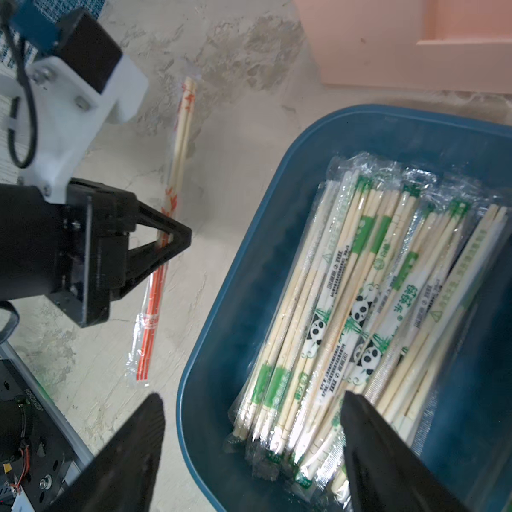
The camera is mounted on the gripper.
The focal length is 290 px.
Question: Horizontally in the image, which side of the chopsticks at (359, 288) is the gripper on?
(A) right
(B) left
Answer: B

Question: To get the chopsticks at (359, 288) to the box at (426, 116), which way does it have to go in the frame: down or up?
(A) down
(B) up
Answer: B

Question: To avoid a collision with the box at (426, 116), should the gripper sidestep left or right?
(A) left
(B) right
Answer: A

